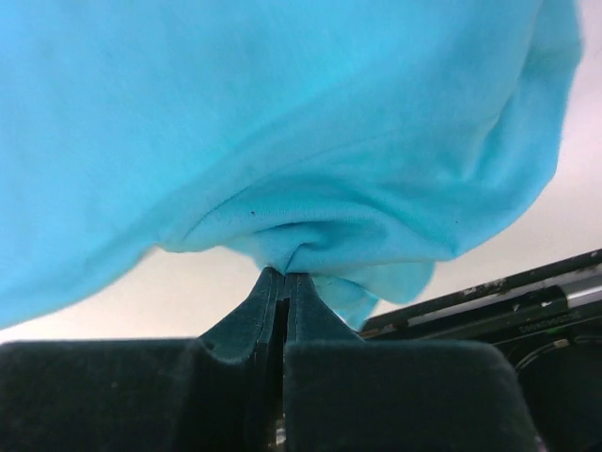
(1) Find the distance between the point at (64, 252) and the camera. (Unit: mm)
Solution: 187 mm
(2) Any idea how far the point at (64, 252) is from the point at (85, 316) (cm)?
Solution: 5 cm
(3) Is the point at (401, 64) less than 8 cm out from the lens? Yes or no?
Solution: no
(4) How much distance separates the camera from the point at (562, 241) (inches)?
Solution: 7 in
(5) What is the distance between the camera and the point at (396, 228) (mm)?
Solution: 160 mm
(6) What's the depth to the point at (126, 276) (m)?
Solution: 0.20 m
